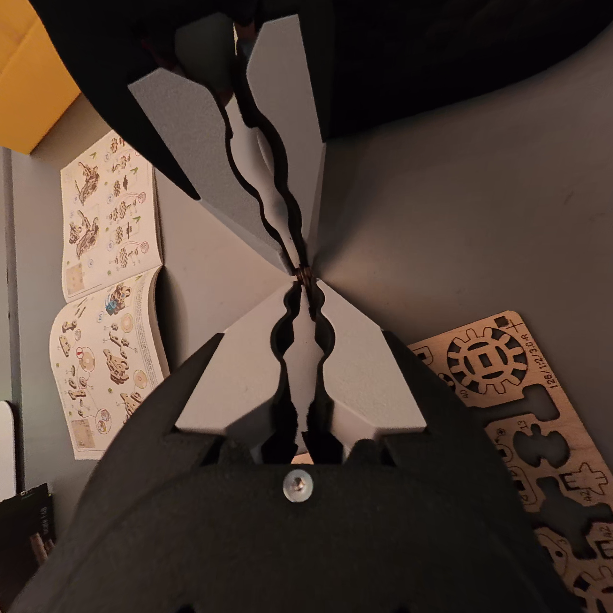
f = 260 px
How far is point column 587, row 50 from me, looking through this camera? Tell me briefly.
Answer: It's 11.2 cm away.
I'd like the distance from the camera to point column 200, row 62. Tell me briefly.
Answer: Its depth is about 10.5 cm.
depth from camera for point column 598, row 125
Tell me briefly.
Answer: 11.0 cm or so.
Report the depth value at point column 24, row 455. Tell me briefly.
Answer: Approximately 28.0 cm.
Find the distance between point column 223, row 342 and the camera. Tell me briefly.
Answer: It's roughly 9.1 cm from the lens.
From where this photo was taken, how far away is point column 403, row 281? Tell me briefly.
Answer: Maybe 13.7 cm.
